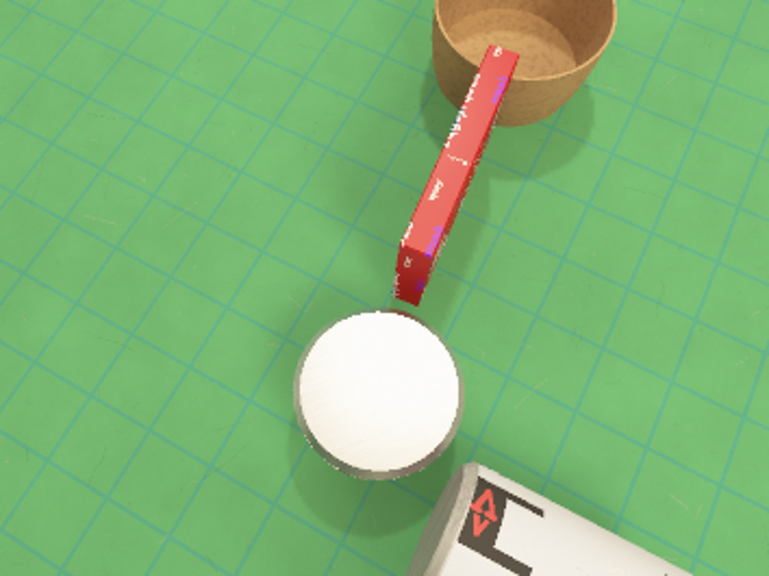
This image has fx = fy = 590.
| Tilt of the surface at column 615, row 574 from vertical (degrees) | 57 |
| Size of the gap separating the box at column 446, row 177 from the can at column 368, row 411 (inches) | 0.6 |
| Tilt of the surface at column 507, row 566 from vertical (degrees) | 85 |
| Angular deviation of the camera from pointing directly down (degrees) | 19 |
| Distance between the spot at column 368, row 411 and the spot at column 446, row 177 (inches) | 4.6 |
